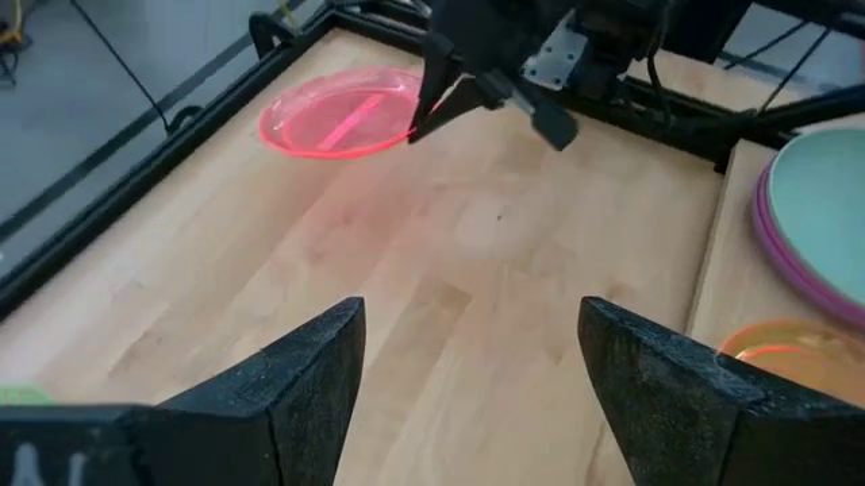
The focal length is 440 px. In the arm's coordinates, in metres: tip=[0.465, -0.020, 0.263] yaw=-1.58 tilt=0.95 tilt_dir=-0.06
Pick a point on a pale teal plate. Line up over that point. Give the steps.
Pale teal plate: at (818, 168)
Spot straight below the gripper: (429, 470)
Error right in the picture: about 0.344 m
Error up in the picture: about 0.231 m
Picture right, in the arm's axes = (cos(yaw), sin(yaw)) = (cos(-1.58), sin(-1.58)) = (-0.009, -1.000)
Picture up, in the arm's axes = (-sin(yaw), cos(yaw)) = (1.000, -0.009)
Move = error right * picture right + error up * picture up = 0.344 * (-0.009, -1.000) + 0.231 * (1.000, -0.009) = (0.228, -0.346) m
Goal = tip + move = (0.465, -0.020) + (0.228, -0.346) = (0.693, -0.366) m
Length of the move = sqrt(0.228^2 + (-0.346)^2) = 0.414 m
Lined up before the move (within 0.02 m)? 0.414 >= 0.02, so no
